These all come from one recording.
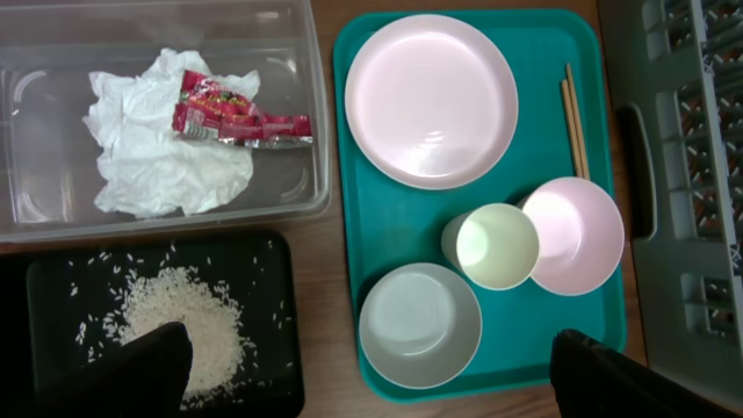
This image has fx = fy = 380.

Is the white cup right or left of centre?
Right.
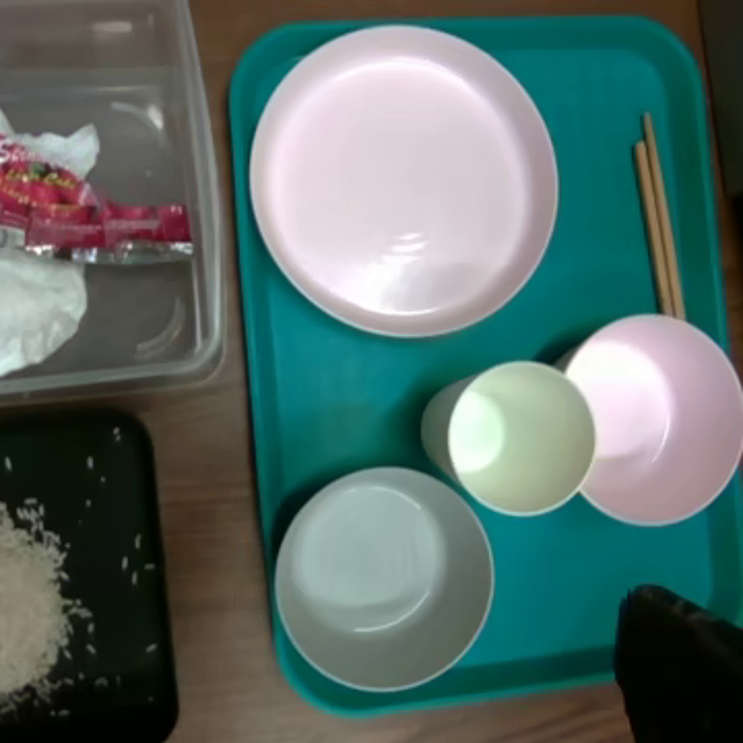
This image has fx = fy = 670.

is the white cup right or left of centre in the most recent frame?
Right.
